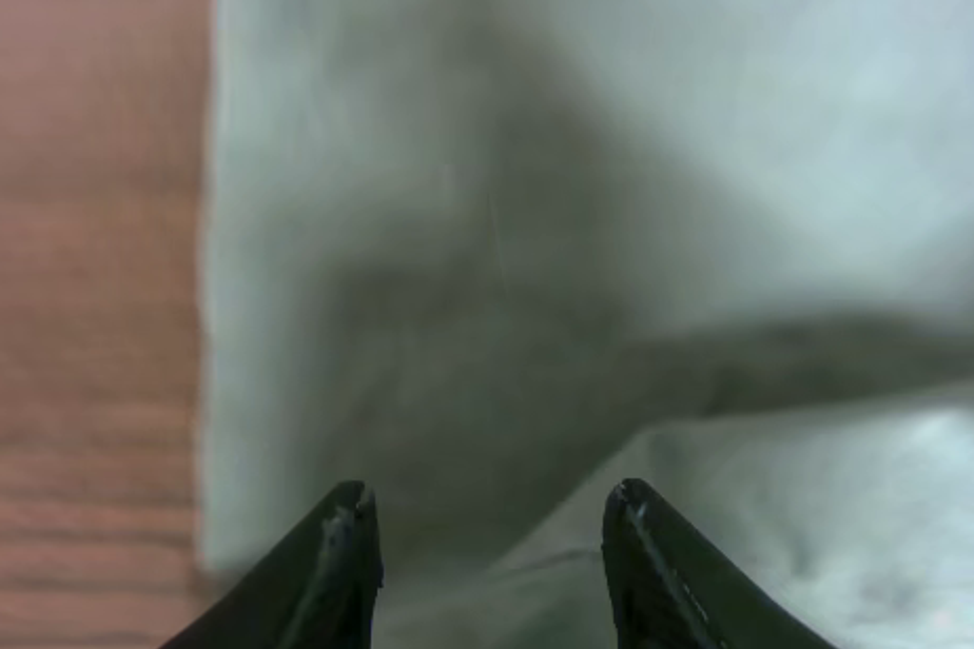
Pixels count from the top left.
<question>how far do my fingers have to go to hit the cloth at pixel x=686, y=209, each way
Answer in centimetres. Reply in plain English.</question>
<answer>The end effector reaches the cloth at pixel x=686, y=209 with its fingertips after moving 4.3 cm to the right, 1.9 cm up and 7.2 cm forward.</answer>
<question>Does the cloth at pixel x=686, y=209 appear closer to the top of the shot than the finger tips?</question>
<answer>Yes.</answer>
